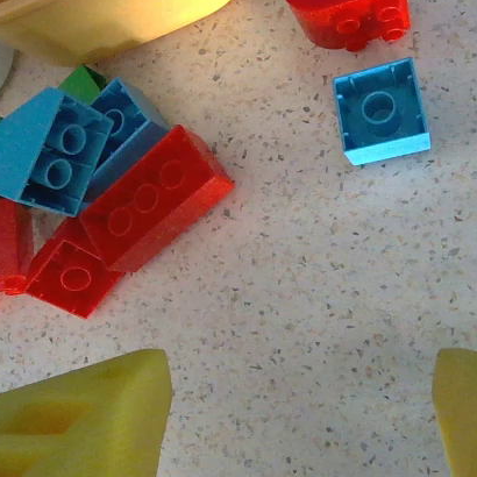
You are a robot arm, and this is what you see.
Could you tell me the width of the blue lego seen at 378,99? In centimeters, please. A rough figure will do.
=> Roughly 3 cm.
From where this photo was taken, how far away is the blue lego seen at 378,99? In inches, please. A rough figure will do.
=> Maybe 7 in.
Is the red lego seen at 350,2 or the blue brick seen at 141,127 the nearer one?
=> Should be the red lego.
